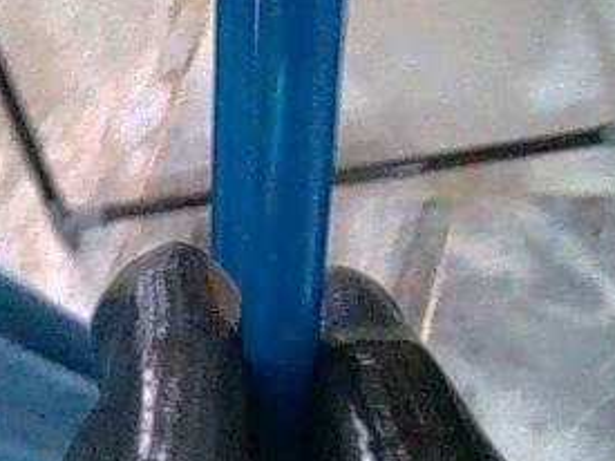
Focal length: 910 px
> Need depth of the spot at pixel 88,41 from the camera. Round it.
40in
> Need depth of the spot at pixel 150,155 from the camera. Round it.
37in
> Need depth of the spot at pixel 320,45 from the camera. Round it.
3in
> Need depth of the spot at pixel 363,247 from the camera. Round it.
34in
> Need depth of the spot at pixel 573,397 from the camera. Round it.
31in
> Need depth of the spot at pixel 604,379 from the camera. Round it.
31in
